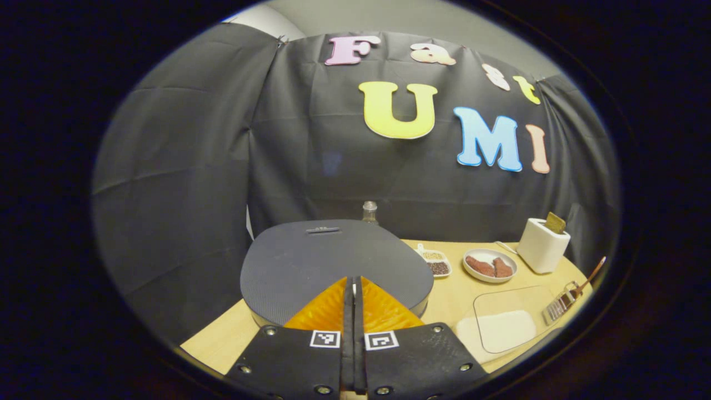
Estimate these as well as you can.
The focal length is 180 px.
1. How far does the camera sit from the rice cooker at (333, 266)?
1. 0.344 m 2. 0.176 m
2.
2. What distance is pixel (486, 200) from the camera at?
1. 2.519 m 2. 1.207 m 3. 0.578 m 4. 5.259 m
3.
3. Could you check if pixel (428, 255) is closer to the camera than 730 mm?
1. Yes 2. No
1.
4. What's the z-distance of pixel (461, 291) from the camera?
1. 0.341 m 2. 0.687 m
1.
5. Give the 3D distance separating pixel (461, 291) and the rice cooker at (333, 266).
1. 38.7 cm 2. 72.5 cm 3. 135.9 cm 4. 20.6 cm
1.
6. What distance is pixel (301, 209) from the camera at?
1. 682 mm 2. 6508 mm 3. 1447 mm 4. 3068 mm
1.
